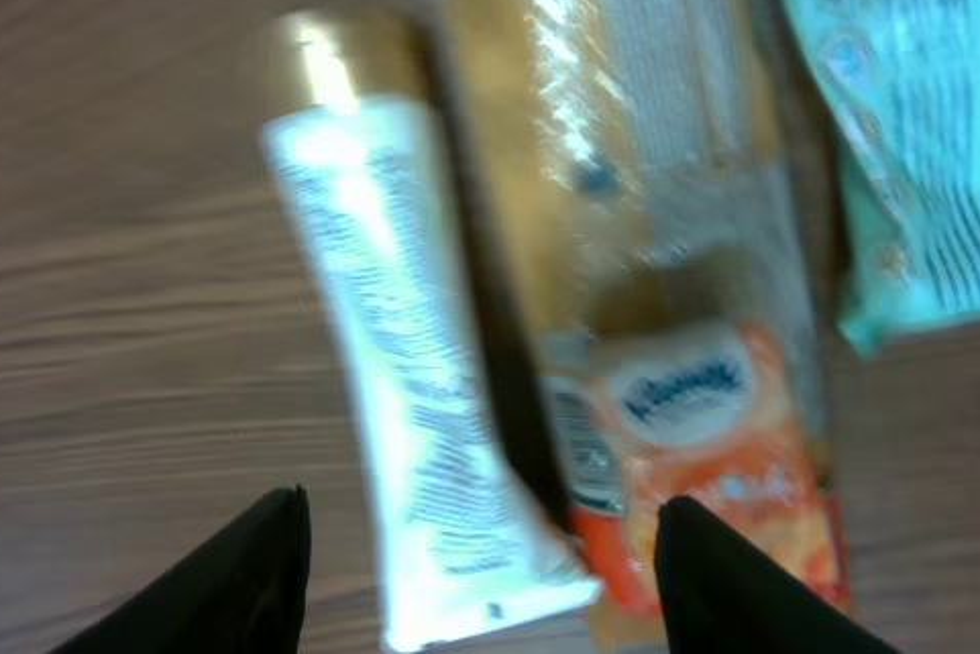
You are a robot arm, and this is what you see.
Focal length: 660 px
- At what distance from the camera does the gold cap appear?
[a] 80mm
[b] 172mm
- b
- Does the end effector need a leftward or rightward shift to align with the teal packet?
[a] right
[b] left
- a
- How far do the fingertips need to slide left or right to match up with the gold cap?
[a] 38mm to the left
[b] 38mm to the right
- a
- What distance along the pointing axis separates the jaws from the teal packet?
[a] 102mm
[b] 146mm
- a
